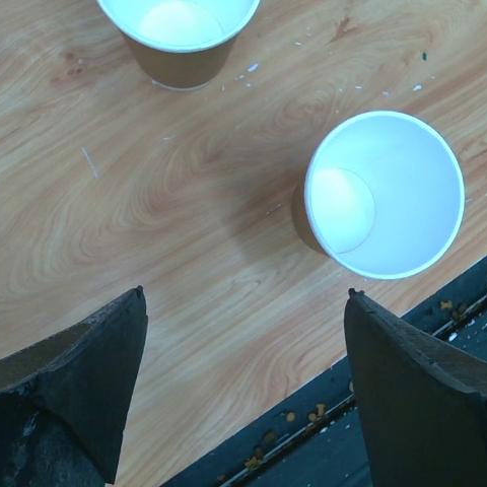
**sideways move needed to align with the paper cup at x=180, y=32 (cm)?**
Probably 4.7 cm left.

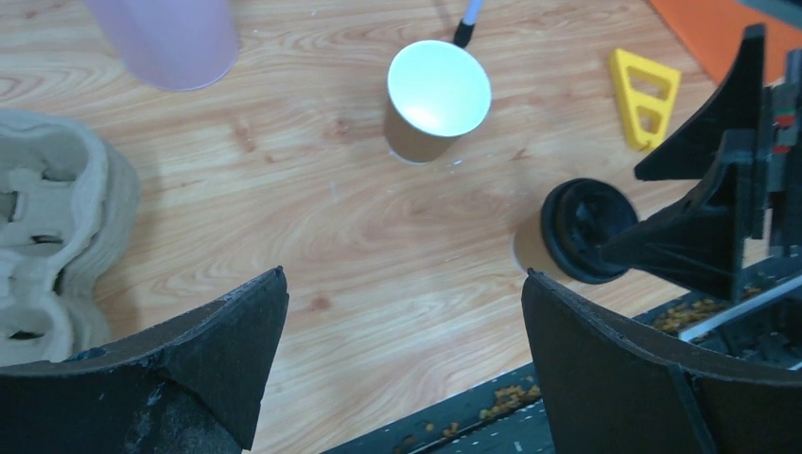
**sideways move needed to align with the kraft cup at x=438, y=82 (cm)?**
Probably 2.5 cm right.

